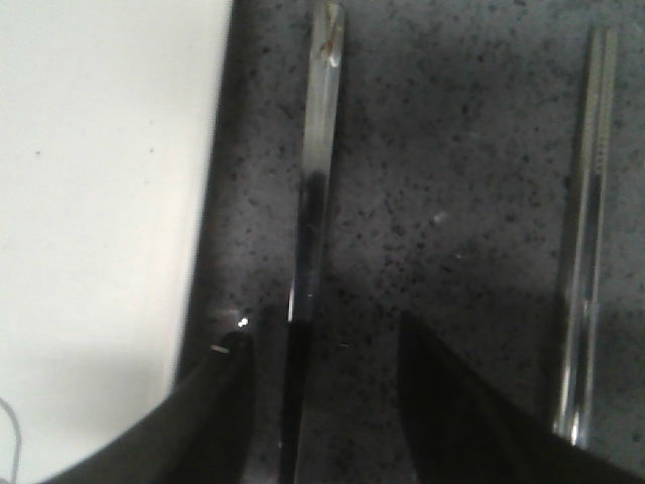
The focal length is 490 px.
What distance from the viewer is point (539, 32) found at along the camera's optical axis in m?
0.140

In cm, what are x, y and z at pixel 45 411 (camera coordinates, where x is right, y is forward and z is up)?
(-7.1, 13.0, -4.7)

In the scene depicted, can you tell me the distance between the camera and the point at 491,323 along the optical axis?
13.9cm

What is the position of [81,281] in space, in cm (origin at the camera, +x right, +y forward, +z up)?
(-6.2, 13.0, -1.3)

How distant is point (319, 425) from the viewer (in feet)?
0.446

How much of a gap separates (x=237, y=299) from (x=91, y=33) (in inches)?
3.10

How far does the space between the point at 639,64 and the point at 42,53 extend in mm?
162

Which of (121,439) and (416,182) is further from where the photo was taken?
(416,182)

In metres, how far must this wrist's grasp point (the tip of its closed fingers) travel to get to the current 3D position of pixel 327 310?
0.022

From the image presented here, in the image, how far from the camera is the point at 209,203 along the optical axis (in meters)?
0.133

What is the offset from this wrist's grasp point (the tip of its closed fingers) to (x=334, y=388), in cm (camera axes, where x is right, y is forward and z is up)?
(0.1, 2.0, -1.1)

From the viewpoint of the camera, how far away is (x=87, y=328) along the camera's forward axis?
13.0cm

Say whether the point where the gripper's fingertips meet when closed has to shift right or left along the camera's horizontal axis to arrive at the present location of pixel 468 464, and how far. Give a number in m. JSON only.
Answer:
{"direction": "right", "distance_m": 0.018}

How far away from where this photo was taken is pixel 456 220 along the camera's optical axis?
138mm

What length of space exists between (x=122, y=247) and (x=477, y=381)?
0.093m

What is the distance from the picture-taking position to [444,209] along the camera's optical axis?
0.453ft

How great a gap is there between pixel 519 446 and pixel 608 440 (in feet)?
0.317

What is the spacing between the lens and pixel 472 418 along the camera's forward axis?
0.248 ft

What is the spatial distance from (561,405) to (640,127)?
0.082 metres

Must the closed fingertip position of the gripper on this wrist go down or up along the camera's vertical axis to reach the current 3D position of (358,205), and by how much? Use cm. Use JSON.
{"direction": "up", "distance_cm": 3.9}

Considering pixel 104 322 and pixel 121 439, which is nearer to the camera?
pixel 121 439

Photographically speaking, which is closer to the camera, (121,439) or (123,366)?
(121,439)

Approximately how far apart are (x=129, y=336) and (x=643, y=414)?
5.70 inches

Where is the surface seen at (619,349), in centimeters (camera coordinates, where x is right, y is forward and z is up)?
(8.5, 14.2, -3.4)

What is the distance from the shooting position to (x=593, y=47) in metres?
0.140
